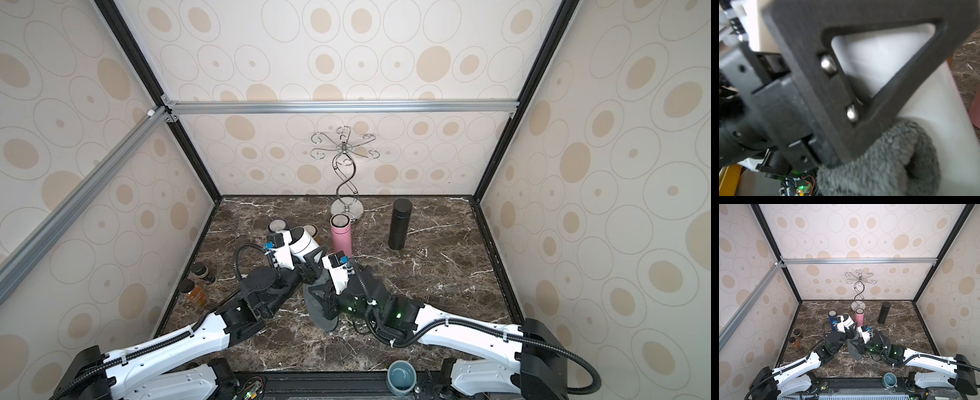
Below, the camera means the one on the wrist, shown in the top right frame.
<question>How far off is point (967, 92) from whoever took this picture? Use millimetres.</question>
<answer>296 millimetres</answer>
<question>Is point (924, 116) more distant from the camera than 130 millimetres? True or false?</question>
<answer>False</answer>
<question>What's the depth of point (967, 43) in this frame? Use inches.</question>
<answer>14.8 inches</answer>
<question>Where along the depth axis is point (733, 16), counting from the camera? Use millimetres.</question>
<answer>72 millimetres</answer>
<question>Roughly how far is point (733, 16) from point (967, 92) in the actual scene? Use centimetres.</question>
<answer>44.5 centimetres</answer>
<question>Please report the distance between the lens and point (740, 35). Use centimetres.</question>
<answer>7.6 centimetres</answer>
